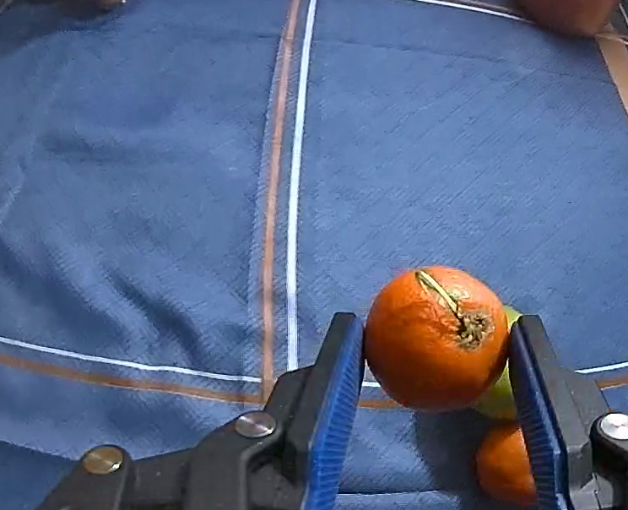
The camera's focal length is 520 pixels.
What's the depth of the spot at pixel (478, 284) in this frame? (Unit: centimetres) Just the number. 12.1
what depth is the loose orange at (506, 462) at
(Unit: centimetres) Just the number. 16.7
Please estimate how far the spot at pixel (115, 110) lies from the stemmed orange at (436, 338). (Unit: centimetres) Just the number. 19.4
